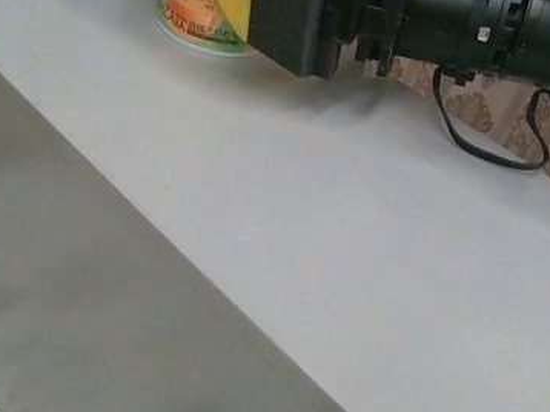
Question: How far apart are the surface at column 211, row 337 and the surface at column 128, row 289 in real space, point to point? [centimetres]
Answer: 5.4

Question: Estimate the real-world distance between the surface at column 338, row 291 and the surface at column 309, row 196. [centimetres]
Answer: 5.4

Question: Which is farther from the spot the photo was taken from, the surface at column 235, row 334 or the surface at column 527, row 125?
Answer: surface at column 527, row 125

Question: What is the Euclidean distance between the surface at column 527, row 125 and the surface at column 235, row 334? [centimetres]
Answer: 63.2

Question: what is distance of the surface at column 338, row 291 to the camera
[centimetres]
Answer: 23.1

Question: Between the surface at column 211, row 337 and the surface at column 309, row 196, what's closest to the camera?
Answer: surface at column 211, row 337

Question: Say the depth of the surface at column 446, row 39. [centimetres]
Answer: 29.8

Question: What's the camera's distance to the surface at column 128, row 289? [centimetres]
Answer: 26.3

